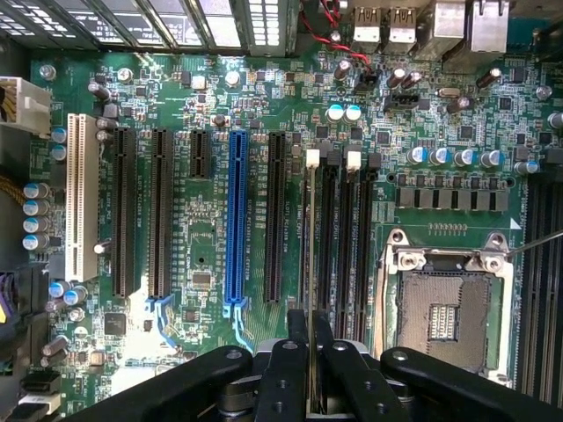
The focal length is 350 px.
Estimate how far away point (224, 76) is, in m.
0.19
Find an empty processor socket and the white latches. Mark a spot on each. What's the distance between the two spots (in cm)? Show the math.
Empty processor socket: pixel (449, 308), depth: about 19.0 cm
White latches: pixel (312, 158), depth: about 17.2 cm
Gap across the image: about 11.1 cm
Depth gap = 19.0 - 17.2 = 1.8 cm
Total distance = sqrt(gap across the image^2 + depth gap^2) = sqrt(11.1^2 + 1.8^2) = 11.2 cm
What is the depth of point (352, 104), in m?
0.19
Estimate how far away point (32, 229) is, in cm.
18.0
